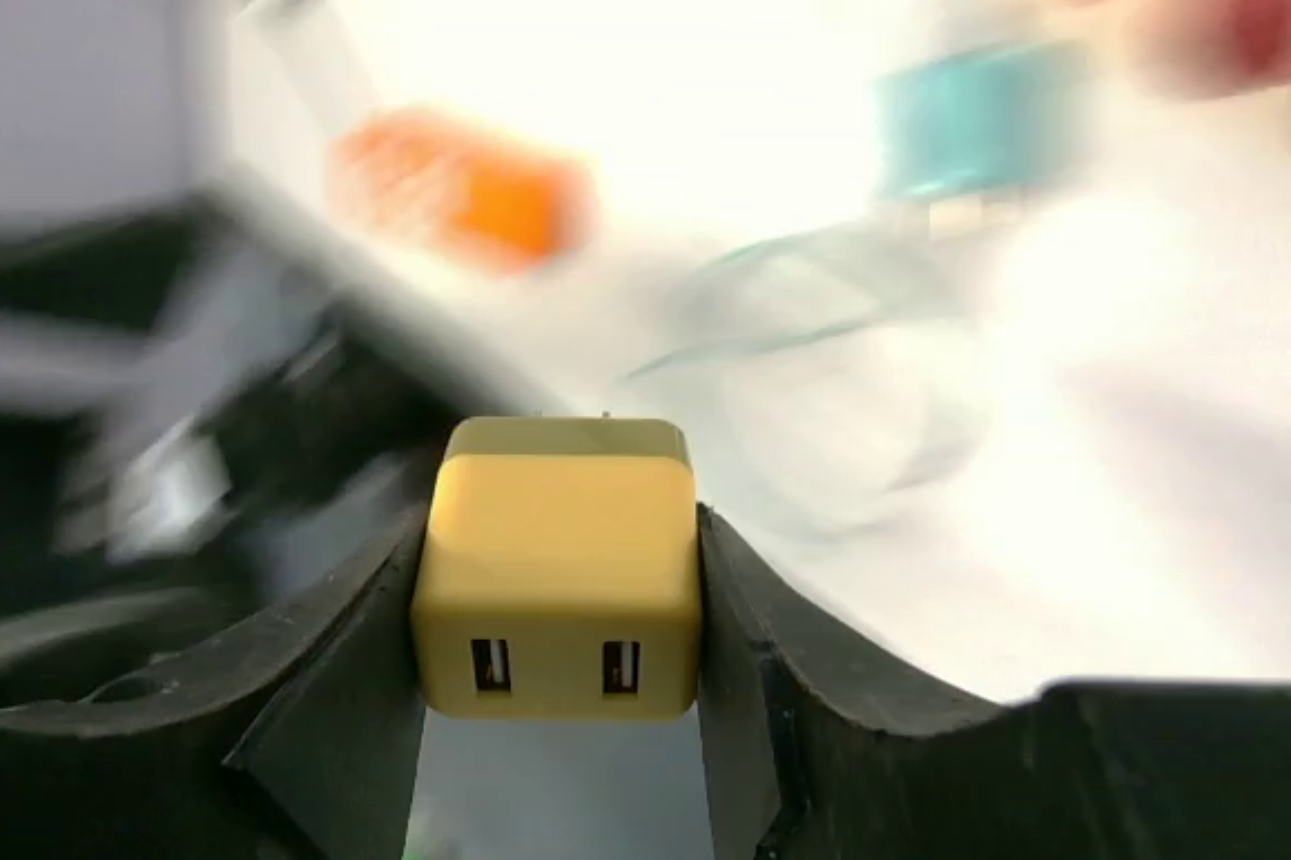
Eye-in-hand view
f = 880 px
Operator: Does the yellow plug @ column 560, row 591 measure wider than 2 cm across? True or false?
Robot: True
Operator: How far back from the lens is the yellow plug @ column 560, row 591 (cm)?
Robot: 11.9 cm or so.
